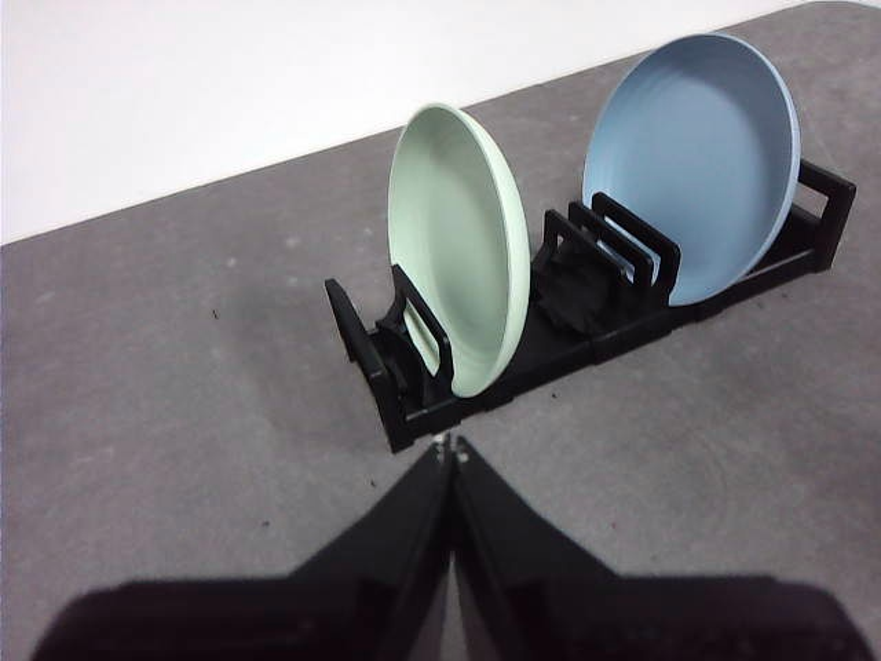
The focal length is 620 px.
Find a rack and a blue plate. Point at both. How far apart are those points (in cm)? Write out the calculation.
Rack: pixel (598, 309), depth ~ 48.2 cm
Blue plate: pixel (695, 148), depth ~ 49.6 cm
Gap across the image ~ 15.1 cm
Depth gap = 49.6 - 48.2 = 1.4 cm
Total distance = sqrt(gap across the image**2 + depth gap**2) = sqrt(15.1**2 + 1.4**2) = 15.2 cm
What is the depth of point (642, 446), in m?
0.416
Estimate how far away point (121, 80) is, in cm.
68.2
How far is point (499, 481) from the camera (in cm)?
10.9
